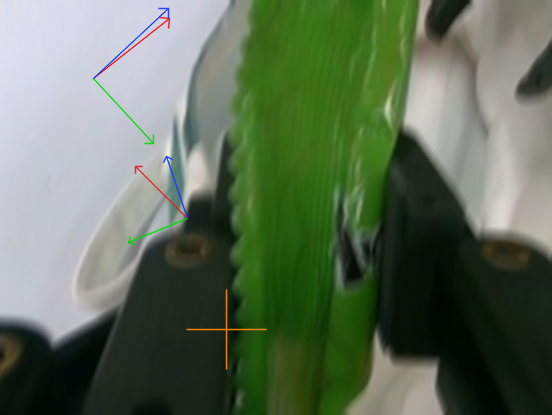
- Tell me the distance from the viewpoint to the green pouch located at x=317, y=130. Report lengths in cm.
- around 8.7 centimetres
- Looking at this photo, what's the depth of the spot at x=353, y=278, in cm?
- around 9.5 centimetres
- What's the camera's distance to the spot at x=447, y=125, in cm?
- around 39.0 centimetres
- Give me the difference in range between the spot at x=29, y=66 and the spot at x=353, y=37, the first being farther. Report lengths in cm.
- around 33.6 centimetres
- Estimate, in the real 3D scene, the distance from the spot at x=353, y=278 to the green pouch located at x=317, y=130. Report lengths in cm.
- around 2.6 centimetres
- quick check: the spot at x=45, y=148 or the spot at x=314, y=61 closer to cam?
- the spot at x=314, y=61
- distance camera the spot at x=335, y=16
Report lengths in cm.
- around 8.7 centimetres
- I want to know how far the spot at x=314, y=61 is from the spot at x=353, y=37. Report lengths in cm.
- around 1.0 centimetres
